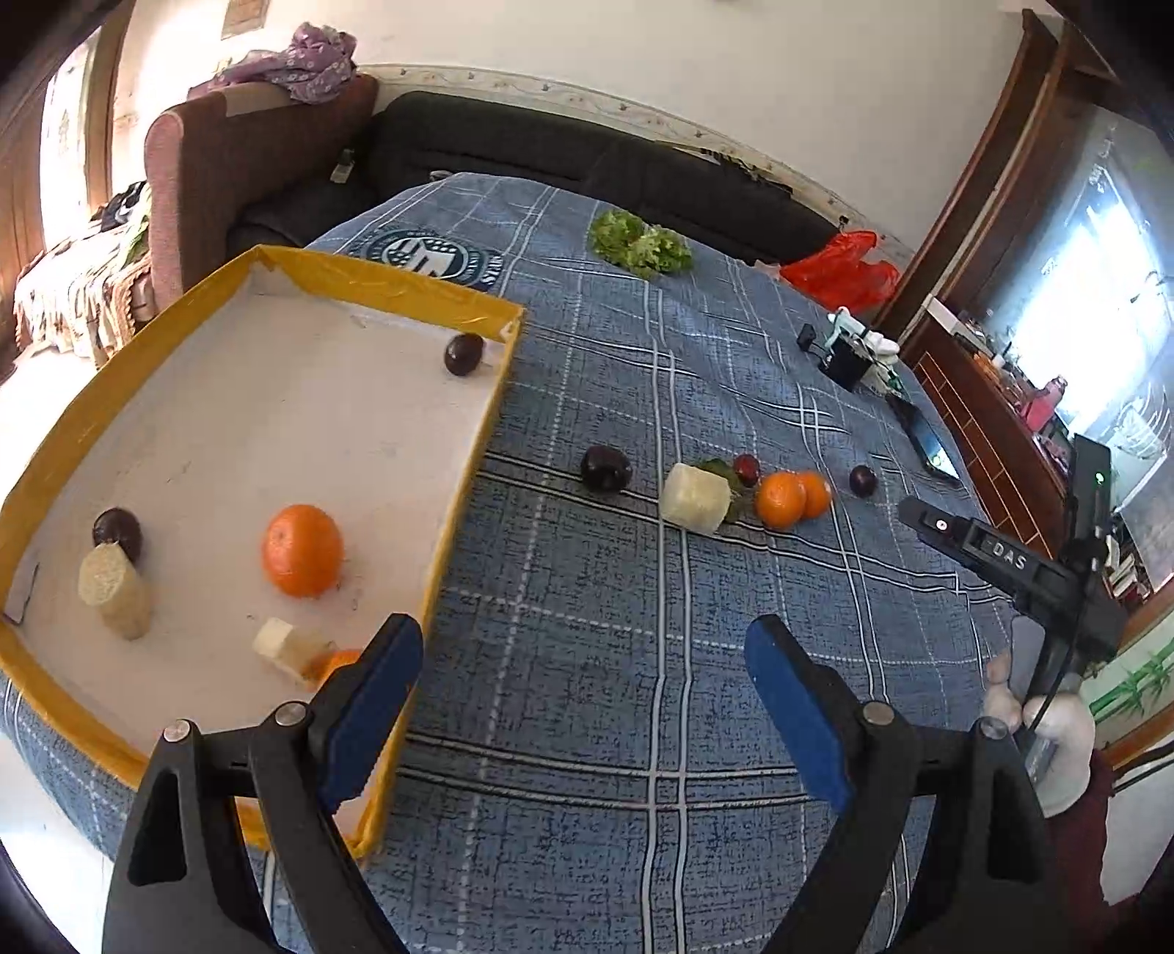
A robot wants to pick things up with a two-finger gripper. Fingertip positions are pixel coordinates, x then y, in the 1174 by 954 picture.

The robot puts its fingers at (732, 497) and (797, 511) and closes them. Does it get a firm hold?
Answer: Yes

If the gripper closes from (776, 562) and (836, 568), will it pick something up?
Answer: No

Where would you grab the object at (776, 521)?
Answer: [[741, 481], [797, 543]]

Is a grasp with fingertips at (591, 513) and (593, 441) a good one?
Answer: Yes

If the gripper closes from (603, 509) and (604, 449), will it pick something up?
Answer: Yes

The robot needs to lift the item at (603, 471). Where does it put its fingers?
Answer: [[575, 449], [632, 504]]

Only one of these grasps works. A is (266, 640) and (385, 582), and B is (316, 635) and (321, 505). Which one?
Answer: B

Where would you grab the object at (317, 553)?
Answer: [[249, 588], [367, 543]]

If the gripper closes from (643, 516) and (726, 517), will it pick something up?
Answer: Yes

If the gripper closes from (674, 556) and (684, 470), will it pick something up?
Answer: Yes

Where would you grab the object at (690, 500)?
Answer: [[643, 475], [723, 544]]

